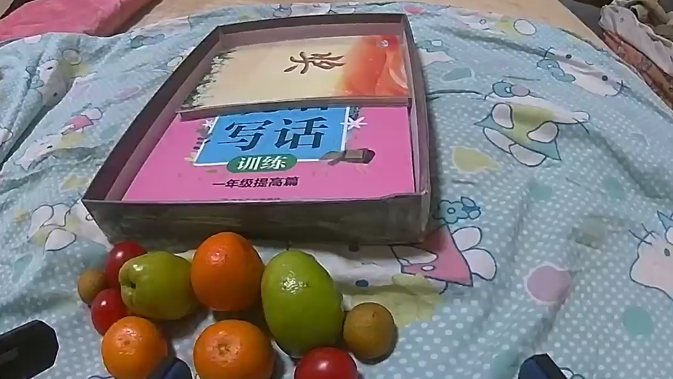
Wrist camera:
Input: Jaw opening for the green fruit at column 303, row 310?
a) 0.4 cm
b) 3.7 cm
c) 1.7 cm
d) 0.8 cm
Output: b
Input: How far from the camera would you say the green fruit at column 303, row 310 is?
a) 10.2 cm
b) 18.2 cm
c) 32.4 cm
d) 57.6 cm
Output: b
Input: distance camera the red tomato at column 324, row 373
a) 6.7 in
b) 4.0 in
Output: a
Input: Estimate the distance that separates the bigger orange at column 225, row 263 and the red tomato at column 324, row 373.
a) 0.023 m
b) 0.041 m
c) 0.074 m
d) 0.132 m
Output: c
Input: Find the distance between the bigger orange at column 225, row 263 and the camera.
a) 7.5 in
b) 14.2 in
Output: a
